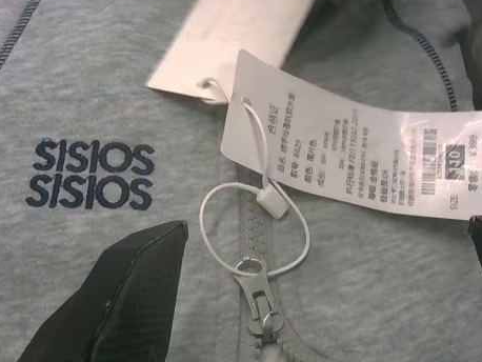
Q1. What is the longest dimension of the logo at (80, 175) in centimeters? No need to be exact. Leave out the unit.
A1. 4

Q2. Say how far the zipper teeth at (302, 357) is from the logo at (80, 175). I need it in centimeters. No need to be exact. Leave out the unit.
A2. 9

